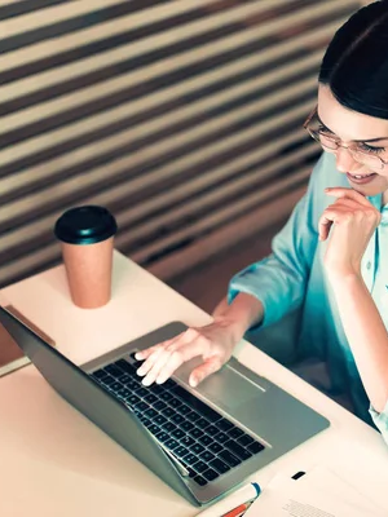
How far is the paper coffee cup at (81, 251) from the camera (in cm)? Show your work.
Endpoints: (77, 206), (103, 306)
Actual span ≈ 17.1 cm
Span in the image = √((103 − 77)² + (306 − 206)²) = 103 px
Focal length ≈ 920 px
Depth = focal length × actual span / span in the image = 920 × 17.1 / 103 = 152.7 cm
